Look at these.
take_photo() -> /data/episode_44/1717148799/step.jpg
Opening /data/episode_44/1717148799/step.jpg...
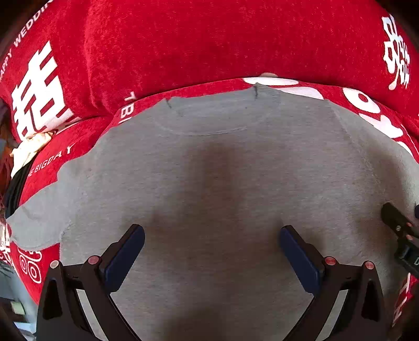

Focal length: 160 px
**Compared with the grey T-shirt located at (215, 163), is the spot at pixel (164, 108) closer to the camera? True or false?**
False

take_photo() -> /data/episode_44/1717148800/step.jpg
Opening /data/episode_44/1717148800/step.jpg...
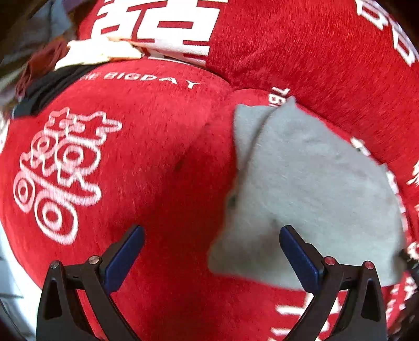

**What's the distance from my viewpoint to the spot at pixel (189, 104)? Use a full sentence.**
From the lens, the spot at pixel (189, 104) is about 23.4 cm away.

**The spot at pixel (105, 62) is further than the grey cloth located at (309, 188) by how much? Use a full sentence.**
The difference in camera distance, the spot at pixel (105, 62) minus the grey cloth located at (309, 188), is 11.5 cm.

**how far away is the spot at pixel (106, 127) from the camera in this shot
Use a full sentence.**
The spot at pixel (106, 127) appears at a camera distance of 16.8 cm.

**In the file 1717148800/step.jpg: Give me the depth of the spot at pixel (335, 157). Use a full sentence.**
The spot at pixel (335, 157) sits 19.3 cm from the camera.

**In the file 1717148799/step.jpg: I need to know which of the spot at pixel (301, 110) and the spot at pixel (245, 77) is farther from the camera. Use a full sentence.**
Between the spot at pixel (301, 110) and the spot at pixel (245, 77), the one lying at greater depth is the spot at pixel (245, 77).

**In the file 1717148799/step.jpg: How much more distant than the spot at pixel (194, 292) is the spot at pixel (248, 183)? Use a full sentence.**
Relative to the spot at pixel (194, 292), the spot at pixel (248, 183) is further back by 3.6 cm.

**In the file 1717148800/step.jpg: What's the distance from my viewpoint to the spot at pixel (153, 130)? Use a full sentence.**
The camera is separated from the spot at pixel (153, 130) by 18.9 cm.

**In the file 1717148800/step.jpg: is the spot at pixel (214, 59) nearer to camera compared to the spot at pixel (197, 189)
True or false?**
False

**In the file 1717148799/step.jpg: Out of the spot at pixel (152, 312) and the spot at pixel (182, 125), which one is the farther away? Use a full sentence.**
Between the spot at pixel (152, 312) and the spot at pixel (182, 125), the greater distance from the camera belongs to the spot at pixel (182, 125).

